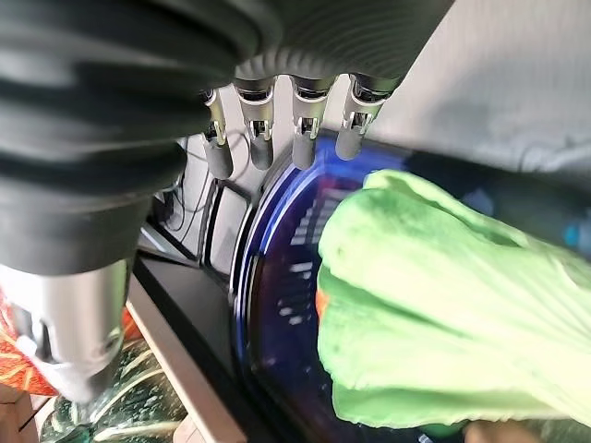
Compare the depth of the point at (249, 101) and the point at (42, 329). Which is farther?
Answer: the point at (249, 101)
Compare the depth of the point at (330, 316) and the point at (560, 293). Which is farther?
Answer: the point at (330, 316)
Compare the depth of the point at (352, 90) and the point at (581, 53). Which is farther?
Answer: the point at (581, 53)
